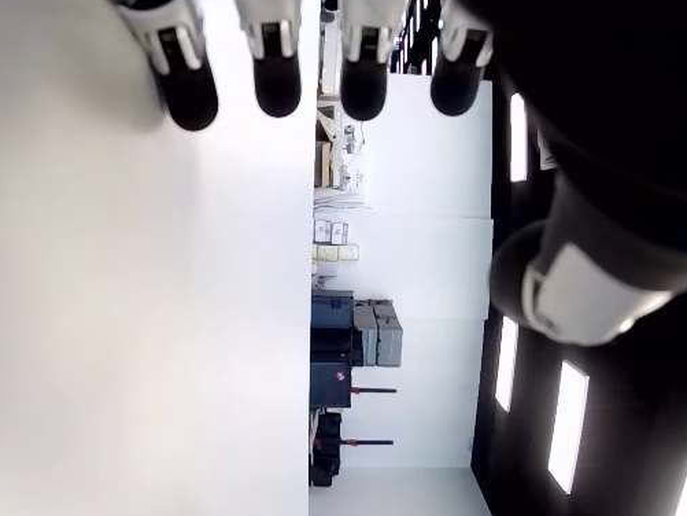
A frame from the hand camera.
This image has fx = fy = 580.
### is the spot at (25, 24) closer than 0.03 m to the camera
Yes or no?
No

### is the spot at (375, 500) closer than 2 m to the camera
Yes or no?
No

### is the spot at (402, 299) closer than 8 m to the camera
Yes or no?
Yes

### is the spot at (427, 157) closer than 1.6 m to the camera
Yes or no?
No

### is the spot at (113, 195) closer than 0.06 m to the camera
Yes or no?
No

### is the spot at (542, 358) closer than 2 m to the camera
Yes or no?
No

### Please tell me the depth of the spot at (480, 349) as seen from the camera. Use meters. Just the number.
4.08

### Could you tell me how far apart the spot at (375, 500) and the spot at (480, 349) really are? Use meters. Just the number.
1.34

